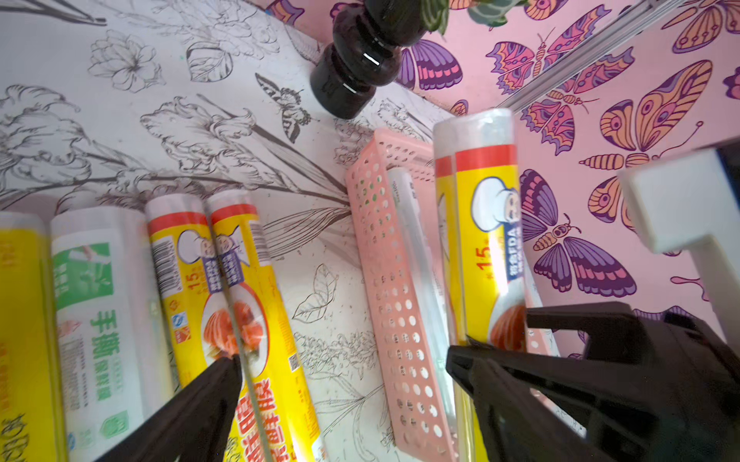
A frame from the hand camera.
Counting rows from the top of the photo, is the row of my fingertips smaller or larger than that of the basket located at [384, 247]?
The row number is larger for the fingertips.
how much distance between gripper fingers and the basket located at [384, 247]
It's 20.1 centimeters.
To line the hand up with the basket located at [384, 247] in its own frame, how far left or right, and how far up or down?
You'd move 3.0 centimeters right and 6.3 centimeters down.
